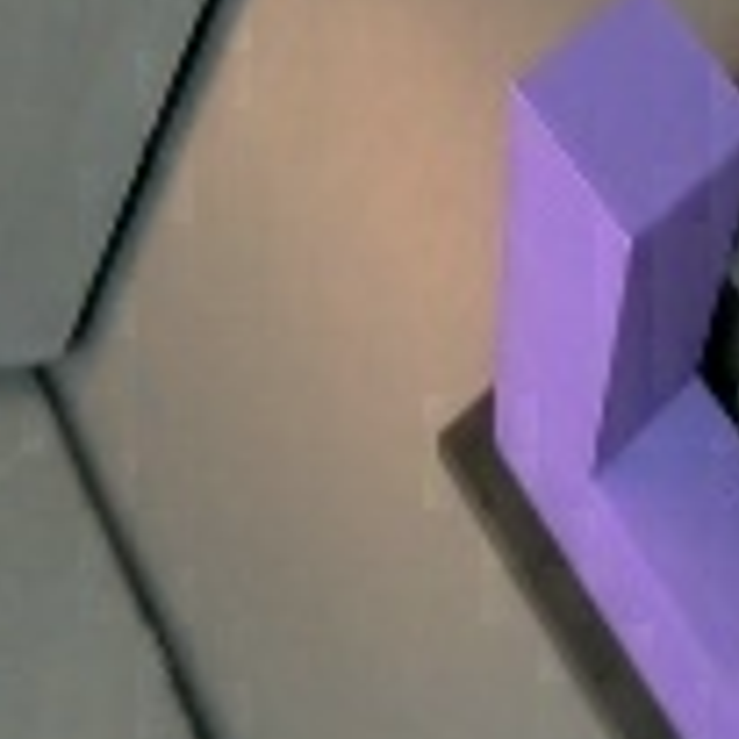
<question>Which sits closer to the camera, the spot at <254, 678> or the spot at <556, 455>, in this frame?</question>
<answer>the spot at <556, 455></answer>
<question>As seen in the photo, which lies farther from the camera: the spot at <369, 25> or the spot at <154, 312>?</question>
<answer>the spot at <154, 312></answer>
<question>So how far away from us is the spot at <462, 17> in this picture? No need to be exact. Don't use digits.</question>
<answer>twelve inches</answer>
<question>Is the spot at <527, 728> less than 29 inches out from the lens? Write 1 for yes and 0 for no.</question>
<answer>1</answer>
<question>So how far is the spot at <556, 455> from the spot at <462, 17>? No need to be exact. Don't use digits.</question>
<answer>four inches</answer>
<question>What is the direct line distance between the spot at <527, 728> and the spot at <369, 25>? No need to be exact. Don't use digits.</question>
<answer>six inches</answer>
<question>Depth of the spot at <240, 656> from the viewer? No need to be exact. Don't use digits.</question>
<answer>fifteen inches</answer>
